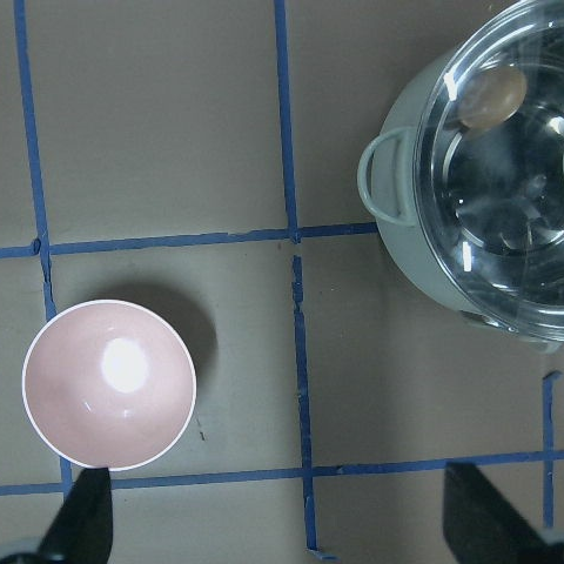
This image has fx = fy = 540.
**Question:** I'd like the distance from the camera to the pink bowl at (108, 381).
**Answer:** ~52.9cm

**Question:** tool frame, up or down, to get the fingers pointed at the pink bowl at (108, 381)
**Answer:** down

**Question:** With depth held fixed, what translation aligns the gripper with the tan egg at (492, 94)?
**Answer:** 19.3cm right; 17.6cm up

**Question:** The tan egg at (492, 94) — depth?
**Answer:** ~43.1cm

